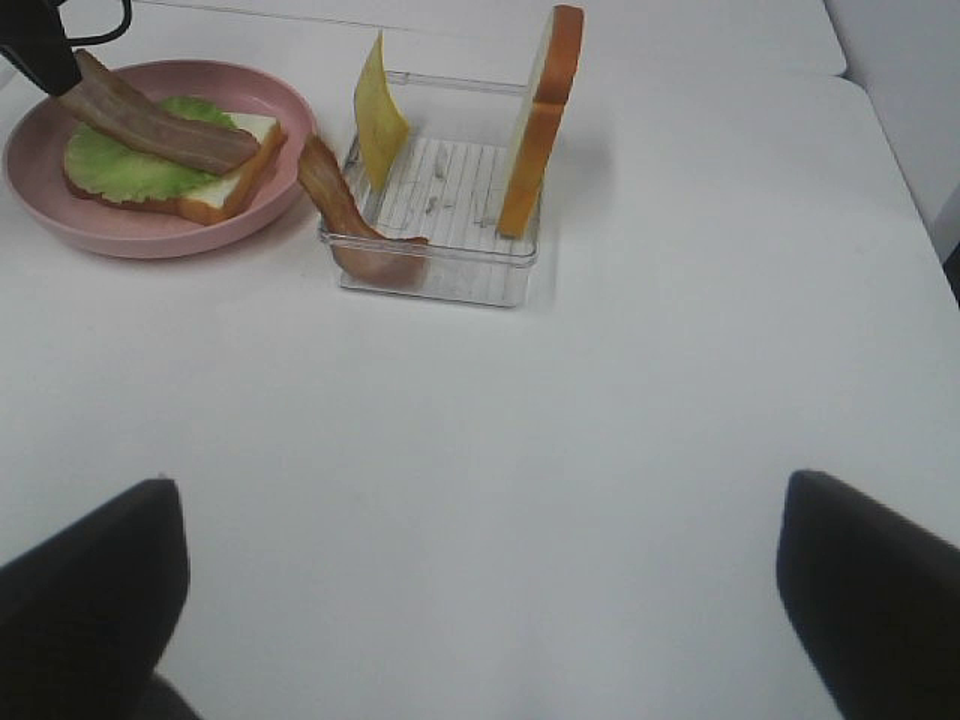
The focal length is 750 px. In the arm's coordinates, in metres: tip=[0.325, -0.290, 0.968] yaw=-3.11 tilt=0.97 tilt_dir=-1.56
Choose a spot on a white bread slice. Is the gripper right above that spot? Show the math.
White bread slice: pixel (558, 56)
Where the gripper would land: below the image
Error right in the image ≈ 0.054 m
Error up in the image ≈ 0.321 m
Image right, in the arm's axes = (cos(yaw), sin(yaw)) = (cos(-3.11), sin(-3.11)) = (-1.000, -0.032)
Image up, in the arm's axes = (-sin(yaw), cos(yaw)) = (0.032, -1.000)
Move = error right × image right + error up × image up = 0.054 × (-1.000, -0.032) + 0.321 × (0.032, -1.000) = (-0.044, -0.323) m
Goal = tip + move = (0.325, -0.290) + (-0.044, -0.323) = (0.281, -0.613) m
Length of the move = √((-0.044)² + (-0.323)²) = 0.326 m
Lined up (within 0.02 m)? 0.326 ≥ 0.02, so no
